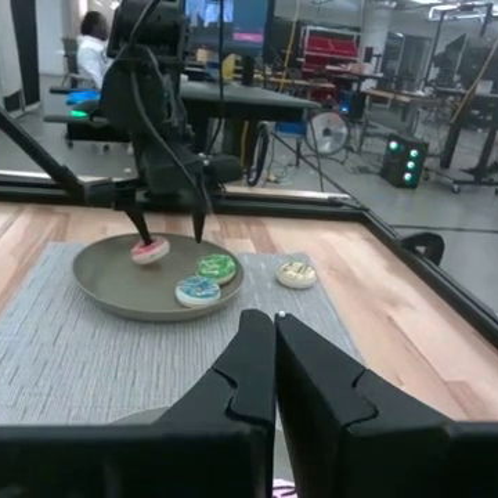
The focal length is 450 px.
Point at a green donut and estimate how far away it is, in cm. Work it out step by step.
Pixel: (217, 267)
Endpoints: (197, 269), (235, 269)
Apparent span = 235 − 197 = 38 px
Physical span ≈ 4.6 cm
Distance from the camera = focal length × physical span / apparent span = 450 × 4.6 / 38 = 54.5 cm
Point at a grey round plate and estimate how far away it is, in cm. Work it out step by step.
Pixel: (132, 289)
Endpoints: (75, 278), (242, 278)
Apparent span = 242 − 75 = 167 px
Physical span ≈ 19.0 cm
Distance from the camera = focal length × physical span / apparent span = 450 × 19.0 / 167 = 51.2 cm
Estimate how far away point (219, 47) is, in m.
1.256
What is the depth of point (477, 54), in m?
4.106
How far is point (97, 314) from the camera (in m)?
0.463
